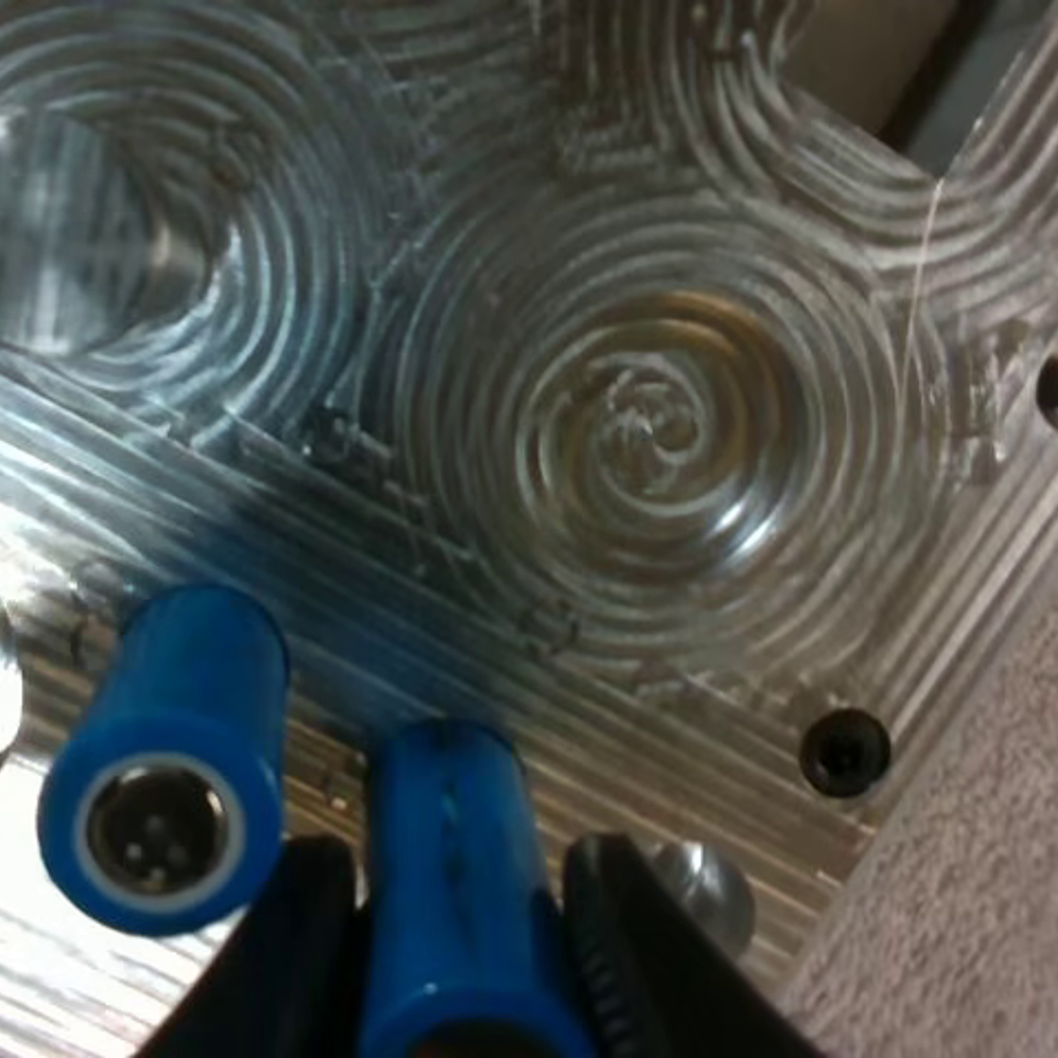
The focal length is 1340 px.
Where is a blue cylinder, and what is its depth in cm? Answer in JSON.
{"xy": [162, 794], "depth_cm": 10.1}
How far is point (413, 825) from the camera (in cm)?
11.9
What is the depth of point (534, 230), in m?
0.140
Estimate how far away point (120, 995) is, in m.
0.153
